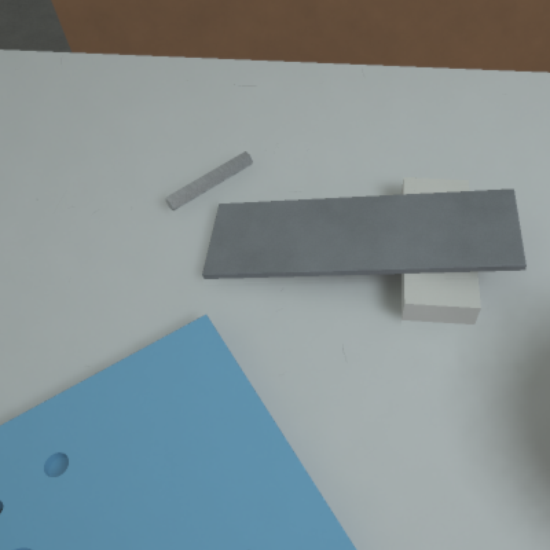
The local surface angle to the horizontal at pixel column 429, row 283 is 0 degrees.
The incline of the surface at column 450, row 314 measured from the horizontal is 90 degrees.
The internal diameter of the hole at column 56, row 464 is 0.4 inches.
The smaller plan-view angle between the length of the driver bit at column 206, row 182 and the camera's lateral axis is 38 degrees.
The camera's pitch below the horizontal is 55 degrees.
